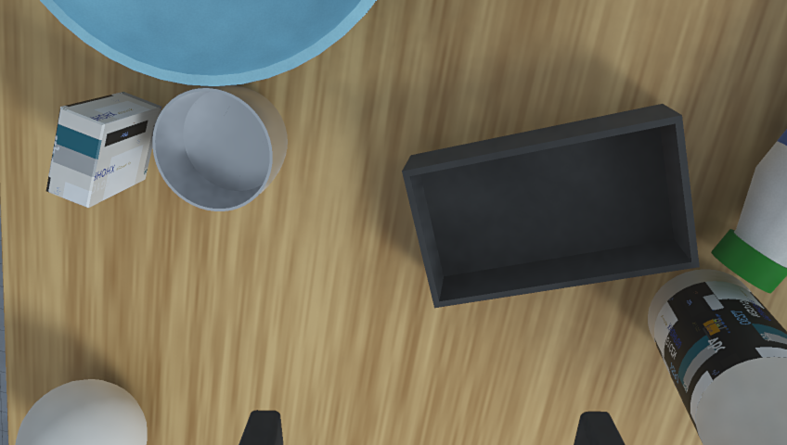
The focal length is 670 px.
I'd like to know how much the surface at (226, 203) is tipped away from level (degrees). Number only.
88

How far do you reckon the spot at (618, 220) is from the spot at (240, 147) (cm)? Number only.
18.9

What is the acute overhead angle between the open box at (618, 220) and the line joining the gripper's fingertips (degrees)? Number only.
14

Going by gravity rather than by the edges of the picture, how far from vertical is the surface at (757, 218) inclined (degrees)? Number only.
28

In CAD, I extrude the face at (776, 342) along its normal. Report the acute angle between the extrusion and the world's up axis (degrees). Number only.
90

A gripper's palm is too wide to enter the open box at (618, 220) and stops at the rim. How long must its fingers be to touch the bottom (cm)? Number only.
3.1

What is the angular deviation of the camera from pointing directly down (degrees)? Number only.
20

